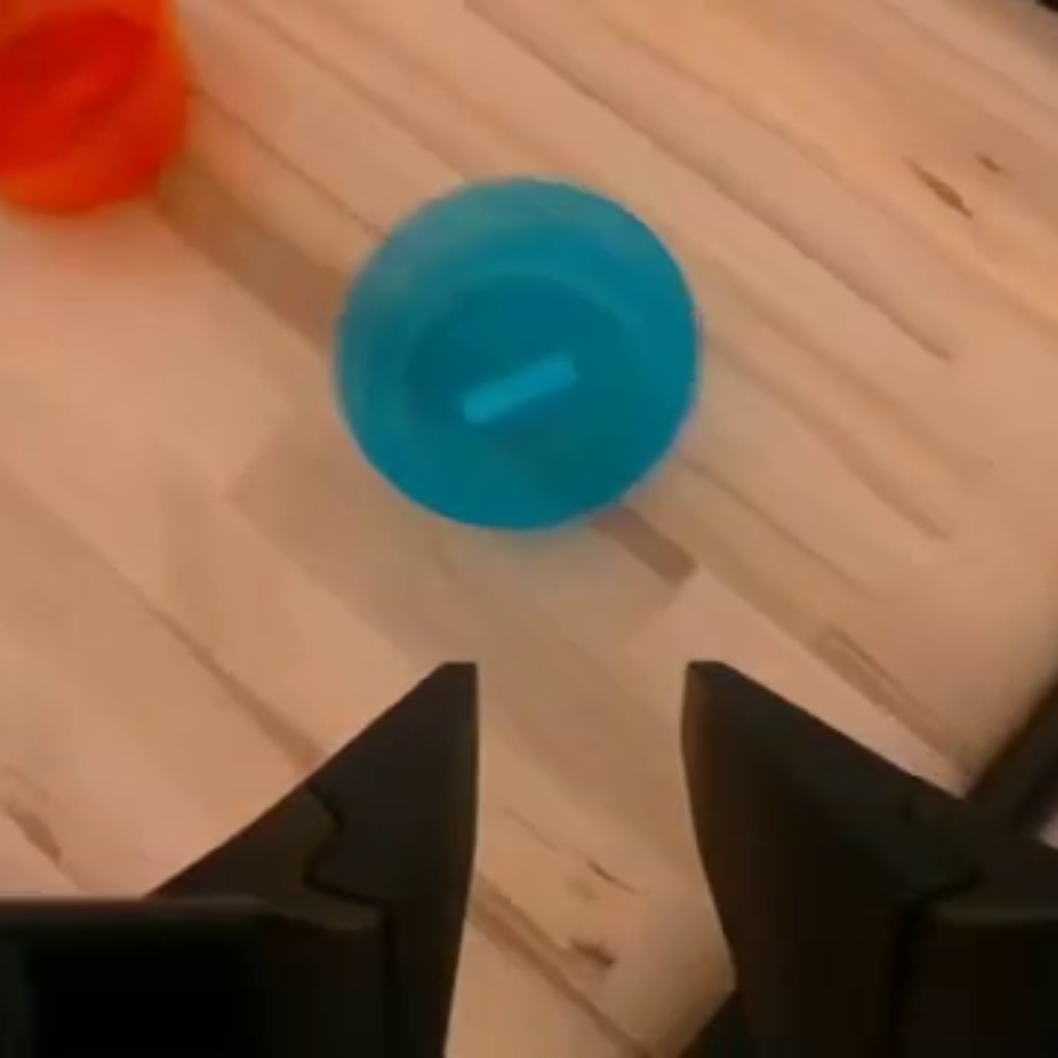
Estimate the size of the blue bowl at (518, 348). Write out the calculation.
Physical size ≈ 13.1 cm
Edges: (336, 355), (700, 355)
Size in the image = 700 − 336 = 364 px
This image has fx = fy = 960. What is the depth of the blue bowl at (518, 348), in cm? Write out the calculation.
Distance = focal length × physical size / size in the image = 960 × 13.1 / 364 = 34.5 cm
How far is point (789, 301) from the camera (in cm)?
35.5
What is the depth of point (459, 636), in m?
0.342
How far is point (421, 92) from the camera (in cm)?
37.8
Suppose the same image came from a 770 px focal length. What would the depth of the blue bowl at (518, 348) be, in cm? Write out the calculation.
Distance = focal length × physical size / size in the image = 770 × 13.1 / 364 = 27.7 cm
